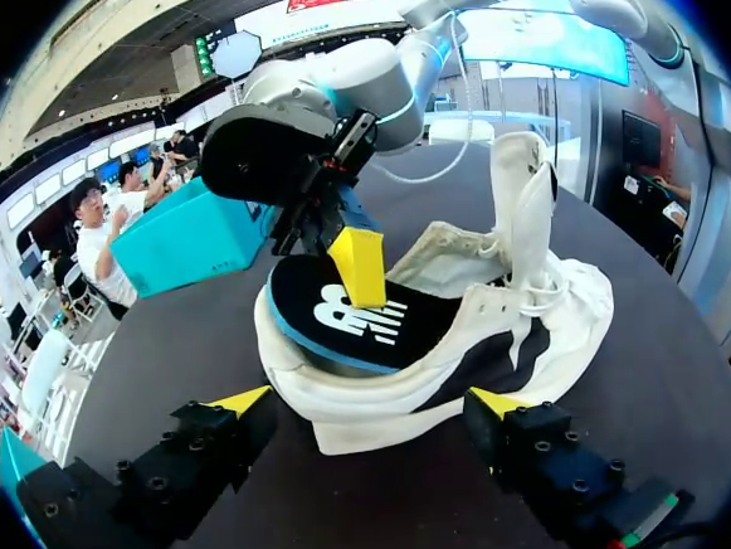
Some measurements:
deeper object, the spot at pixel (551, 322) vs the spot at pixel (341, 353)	spot at pixel (551, 322)
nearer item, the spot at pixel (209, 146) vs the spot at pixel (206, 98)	spot at pixel (209, 146)
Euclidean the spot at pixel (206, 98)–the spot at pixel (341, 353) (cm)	788.6
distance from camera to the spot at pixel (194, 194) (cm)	64.5
